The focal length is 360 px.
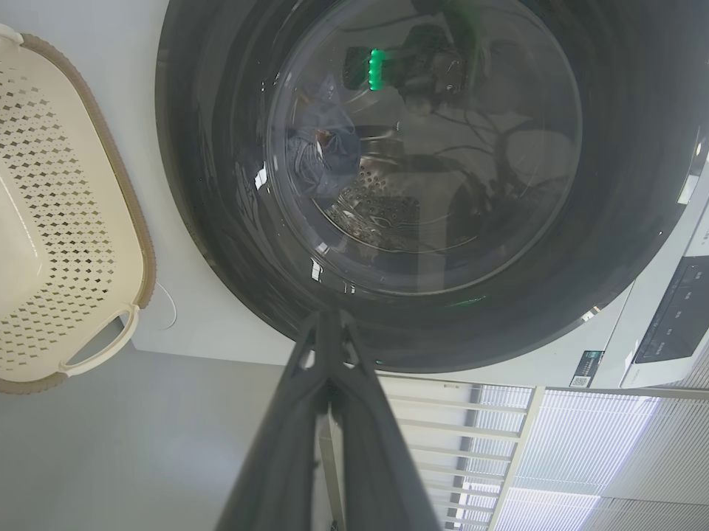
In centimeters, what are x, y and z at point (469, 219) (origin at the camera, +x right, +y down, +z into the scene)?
(11.4, -4.5, 35.8)

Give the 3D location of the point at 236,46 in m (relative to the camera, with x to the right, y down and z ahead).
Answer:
(-0.095, -0.177, 0.276)

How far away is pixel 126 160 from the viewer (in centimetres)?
36.8

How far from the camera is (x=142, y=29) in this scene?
29.6 cm

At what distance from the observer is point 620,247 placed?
1.038 feet

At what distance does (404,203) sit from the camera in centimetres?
36.4

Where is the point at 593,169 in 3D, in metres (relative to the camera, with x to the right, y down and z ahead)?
(0.206, -0.082, 0.308)

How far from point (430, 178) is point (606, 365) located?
1.023ft

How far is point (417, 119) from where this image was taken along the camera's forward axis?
0.324 metres

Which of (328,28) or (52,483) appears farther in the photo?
(52,483)

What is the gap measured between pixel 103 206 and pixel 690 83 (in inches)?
21.31

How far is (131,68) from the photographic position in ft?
1.035

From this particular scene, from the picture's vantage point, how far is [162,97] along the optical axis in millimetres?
296

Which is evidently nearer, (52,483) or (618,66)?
(618,66)

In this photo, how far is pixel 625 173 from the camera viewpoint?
0.966 feet

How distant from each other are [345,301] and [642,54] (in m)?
0.325

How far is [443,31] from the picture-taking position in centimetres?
28.6

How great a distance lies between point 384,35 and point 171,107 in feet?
0.636

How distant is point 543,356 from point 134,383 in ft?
1.992

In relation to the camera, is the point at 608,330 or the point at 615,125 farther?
the point at 608,330

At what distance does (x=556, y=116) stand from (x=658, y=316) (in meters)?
0.253
